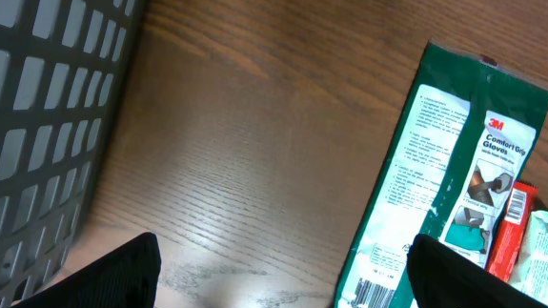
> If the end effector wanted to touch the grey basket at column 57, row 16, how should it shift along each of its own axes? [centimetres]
11.0 cm to the left, then 6.1 cm up, then 9.2 cm forward
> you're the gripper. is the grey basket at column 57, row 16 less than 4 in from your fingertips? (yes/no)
no
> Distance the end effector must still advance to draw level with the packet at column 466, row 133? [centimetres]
about 19.3 cm
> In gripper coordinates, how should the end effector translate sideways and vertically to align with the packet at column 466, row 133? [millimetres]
174 mm to the right, then 48 mm down
